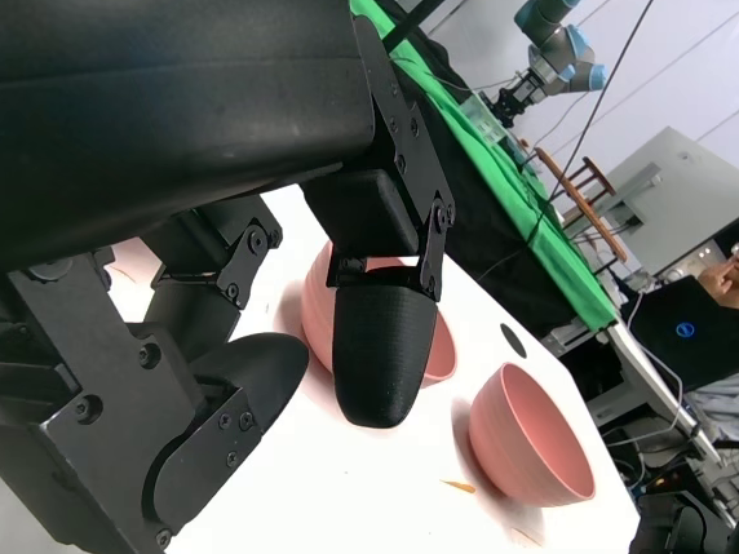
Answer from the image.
The front-to-back separation from the spot at column 567, row 398 back to the spot at column 541, row 257 is 13.0 inches.
Along the camera's viewing axis, the spot at column 706, row 242 is 56.3 inches out.
Measured in 3D, the distance from the spot at column 738, row 14 to the spot at column 208, row 74 is 104.6 inches.
The spot at column 585, row 286 is at a depth of 44.3 inches.
